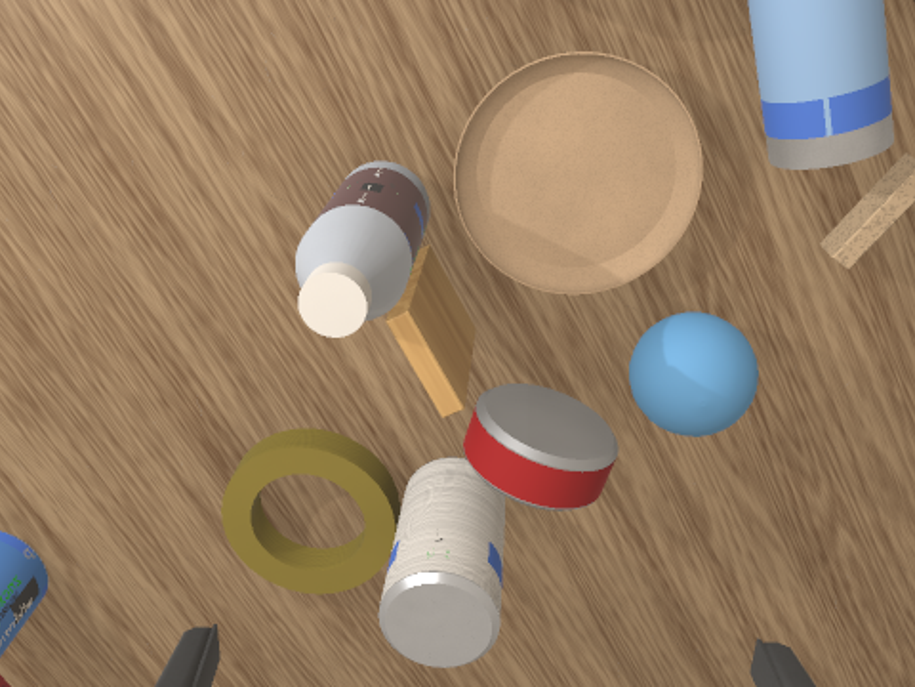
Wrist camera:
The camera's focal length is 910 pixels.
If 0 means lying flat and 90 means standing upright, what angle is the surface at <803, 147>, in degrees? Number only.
38
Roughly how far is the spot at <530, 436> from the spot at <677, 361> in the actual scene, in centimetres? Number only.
9
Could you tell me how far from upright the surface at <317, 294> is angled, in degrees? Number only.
90
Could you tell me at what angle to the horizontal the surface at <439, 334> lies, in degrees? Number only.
90
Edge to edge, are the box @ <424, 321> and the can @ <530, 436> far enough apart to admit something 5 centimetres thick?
no
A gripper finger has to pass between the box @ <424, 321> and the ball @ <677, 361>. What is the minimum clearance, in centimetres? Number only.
9
